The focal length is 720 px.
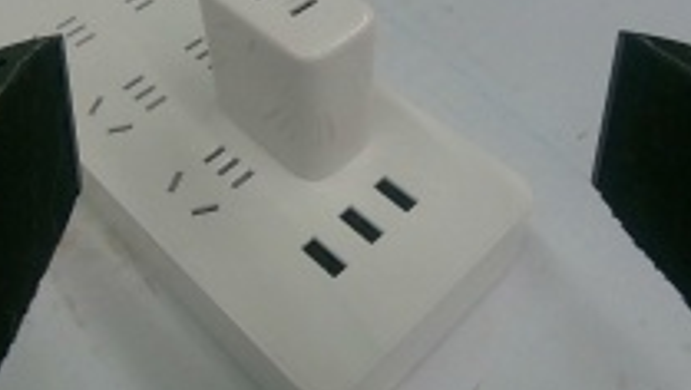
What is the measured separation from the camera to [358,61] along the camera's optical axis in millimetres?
179

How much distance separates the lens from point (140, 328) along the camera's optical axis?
0.682 ft

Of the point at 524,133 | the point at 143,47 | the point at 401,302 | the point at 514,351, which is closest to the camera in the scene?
the point at 401,302

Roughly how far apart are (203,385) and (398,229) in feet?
0.223

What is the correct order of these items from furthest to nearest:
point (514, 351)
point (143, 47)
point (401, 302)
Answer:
point (143, 47)
point (514, 351)
point (401, 302)

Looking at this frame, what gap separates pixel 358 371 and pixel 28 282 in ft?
0.318

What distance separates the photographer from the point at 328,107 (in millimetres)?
183

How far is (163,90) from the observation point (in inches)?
8.67

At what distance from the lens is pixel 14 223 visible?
0.293 feet

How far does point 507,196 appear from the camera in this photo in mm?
201

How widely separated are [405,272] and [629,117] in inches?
3.53

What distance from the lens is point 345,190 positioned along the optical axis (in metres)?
0.201

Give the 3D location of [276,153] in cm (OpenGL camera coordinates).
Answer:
(-2.0, 1.2, -20.4)

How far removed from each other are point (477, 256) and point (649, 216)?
3.42 inches

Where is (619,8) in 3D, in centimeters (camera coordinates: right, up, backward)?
(10.8, 7.4, -28.8)

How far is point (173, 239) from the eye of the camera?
191mm

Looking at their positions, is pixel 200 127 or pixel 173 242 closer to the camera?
pixel 173 242

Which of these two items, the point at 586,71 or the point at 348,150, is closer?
the point at 348,150

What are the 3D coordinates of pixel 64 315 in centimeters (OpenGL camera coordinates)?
(-8.3, -3.6, -20.9)

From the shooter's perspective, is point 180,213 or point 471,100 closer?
point 180,213

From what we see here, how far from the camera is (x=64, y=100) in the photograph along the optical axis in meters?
0.112

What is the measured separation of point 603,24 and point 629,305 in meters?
0.119

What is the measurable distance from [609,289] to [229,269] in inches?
4.40
